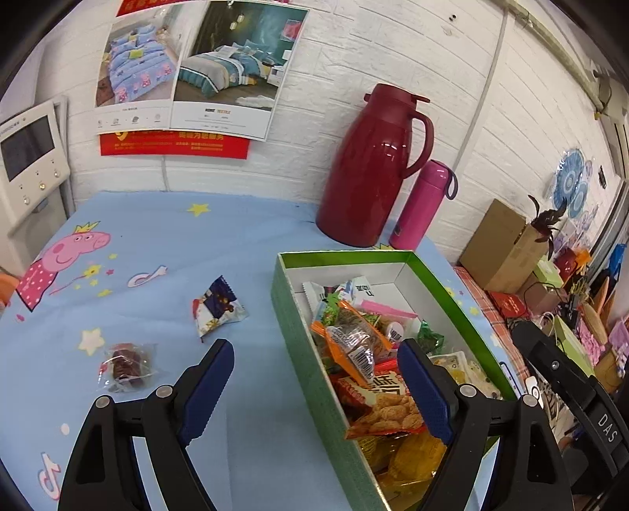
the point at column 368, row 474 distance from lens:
12 centimeters
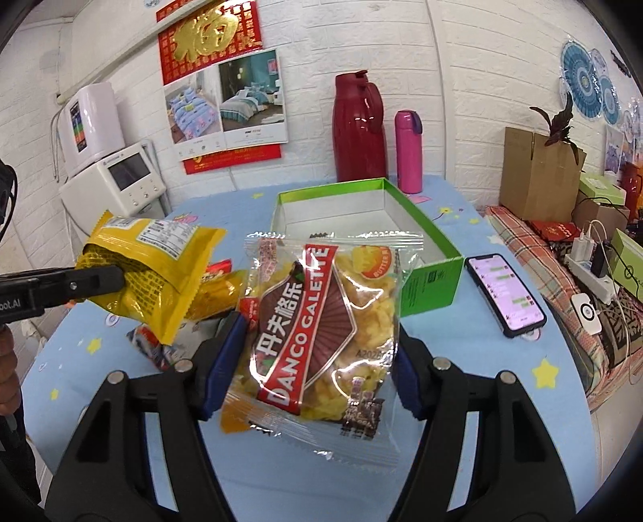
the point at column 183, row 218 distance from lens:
66 centimeters
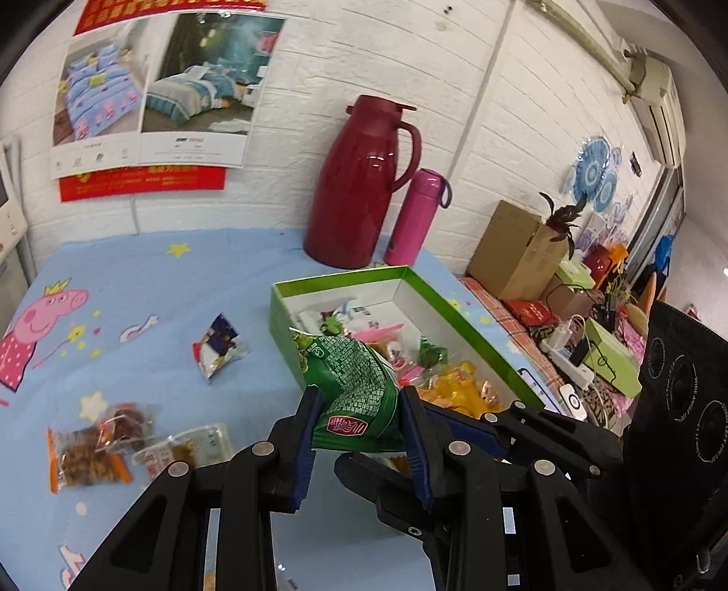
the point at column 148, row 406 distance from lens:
21 centimeters
